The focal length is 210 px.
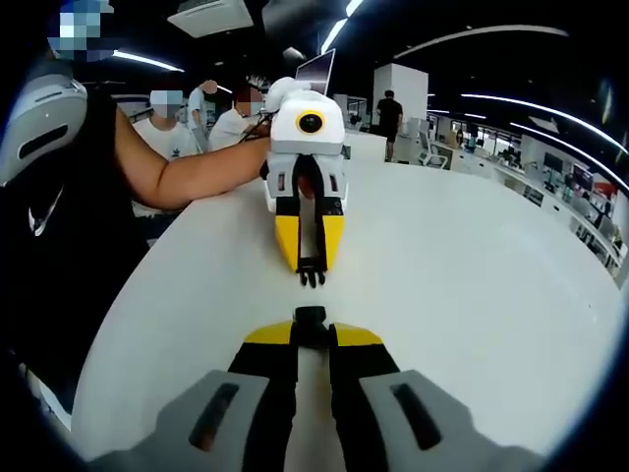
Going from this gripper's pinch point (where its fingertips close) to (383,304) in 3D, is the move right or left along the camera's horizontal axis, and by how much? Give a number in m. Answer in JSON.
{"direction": "right", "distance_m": 0.044}

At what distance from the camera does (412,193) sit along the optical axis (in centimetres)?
37.8

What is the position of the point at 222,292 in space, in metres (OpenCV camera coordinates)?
(-0.076, 0.049, 0.158)

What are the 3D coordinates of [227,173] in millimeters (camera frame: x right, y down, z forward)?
(-139, -98, 306)

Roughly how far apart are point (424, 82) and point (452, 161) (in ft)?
9.259

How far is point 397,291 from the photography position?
0.531 feet

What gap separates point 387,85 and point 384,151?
3.261m

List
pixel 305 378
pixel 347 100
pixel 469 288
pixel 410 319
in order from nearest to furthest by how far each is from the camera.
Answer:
pixel 305 378 → pixel 410 319 → pixel 469 288 → pixel 347 100

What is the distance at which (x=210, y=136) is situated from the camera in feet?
4.331

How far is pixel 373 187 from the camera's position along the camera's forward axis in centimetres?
39.7

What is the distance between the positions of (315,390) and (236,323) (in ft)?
0.241

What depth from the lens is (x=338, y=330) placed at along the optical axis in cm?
10.3

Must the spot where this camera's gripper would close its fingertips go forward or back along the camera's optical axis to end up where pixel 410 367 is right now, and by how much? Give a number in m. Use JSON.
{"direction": "back", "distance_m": 0.026}

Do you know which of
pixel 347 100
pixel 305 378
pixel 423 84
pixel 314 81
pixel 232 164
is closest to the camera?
pixel 305 378

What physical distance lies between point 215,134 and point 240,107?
28.2cm

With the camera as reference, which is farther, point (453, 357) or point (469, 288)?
point (469, 288)

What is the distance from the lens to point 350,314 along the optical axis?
14.4cm

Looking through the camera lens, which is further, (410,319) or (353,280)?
(353,280)

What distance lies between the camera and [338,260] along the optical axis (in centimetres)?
19.9

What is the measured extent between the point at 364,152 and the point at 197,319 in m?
2.094

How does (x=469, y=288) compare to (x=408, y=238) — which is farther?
(x=408, y=238)

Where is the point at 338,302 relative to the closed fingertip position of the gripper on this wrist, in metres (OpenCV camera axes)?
(0.008, -0.003, 0.026)

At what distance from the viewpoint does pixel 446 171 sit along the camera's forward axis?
2.093 ft

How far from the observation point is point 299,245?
7.24 inches

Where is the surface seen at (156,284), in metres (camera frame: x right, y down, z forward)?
(-0.152, 0.049, 0.155)

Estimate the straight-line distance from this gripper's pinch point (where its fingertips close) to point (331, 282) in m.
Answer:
0.047

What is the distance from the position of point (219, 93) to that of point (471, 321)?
6.992 meters
